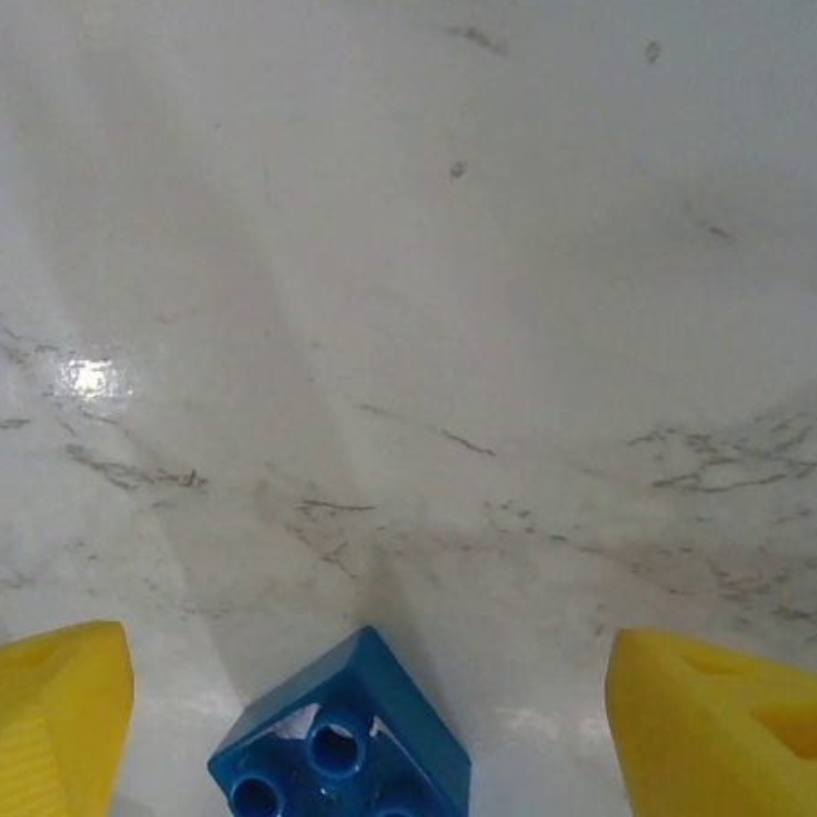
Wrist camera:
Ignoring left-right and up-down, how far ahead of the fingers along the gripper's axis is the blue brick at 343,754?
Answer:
0.7 cm
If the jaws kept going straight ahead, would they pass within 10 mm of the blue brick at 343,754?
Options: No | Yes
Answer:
No
